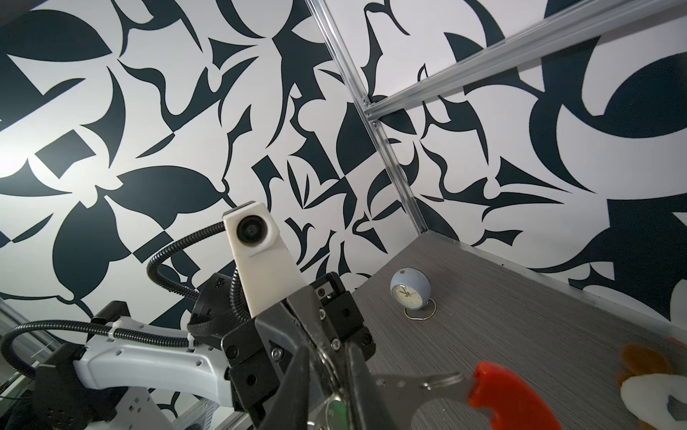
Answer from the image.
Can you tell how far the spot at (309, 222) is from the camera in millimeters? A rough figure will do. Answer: The z-distance from the camera to the spot at (309, 222) is 751 millimeters.
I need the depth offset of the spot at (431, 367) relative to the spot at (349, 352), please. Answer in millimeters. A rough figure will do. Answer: Relative to the camera, the spot at (431, 367) is deeper than the spot at (349, 352) by 377 millimeters.
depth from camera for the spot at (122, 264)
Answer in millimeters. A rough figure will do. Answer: The spot at (122, 264) lies at roughly 625 millimeters from the camera.
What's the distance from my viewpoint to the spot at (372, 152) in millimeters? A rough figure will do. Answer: Measured from the camera, the spot at (372, 152) is 765 millimeters away.
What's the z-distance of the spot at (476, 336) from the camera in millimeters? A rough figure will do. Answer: Measured from the camera, the spot at (476, 336) is 462 millimeters away.
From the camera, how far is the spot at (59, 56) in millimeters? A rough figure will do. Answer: Seen from the camera, the spot at (59, 56) lies at a depth of 514 millimeters.
